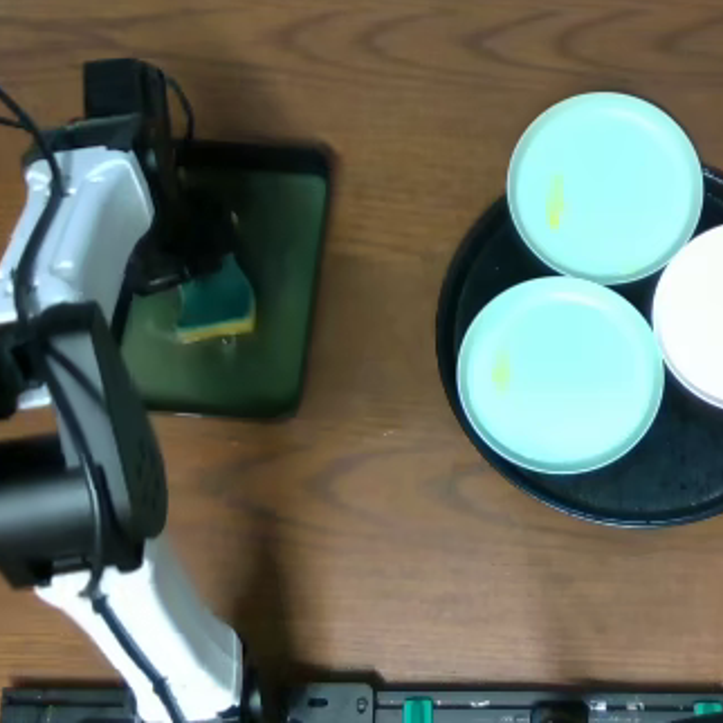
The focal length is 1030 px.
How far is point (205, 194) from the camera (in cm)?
84.5
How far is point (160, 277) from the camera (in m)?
0.831
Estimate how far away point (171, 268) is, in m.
0.833
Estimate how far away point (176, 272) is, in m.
0.832
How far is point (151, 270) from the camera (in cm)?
83.2
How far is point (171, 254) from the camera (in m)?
0.802
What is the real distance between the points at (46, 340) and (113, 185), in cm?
16.2
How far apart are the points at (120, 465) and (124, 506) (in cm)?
2.1
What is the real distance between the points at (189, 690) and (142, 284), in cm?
33.6
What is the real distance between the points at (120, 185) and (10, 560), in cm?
23.1
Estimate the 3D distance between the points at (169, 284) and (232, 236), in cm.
6.7
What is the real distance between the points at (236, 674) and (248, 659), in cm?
2.8
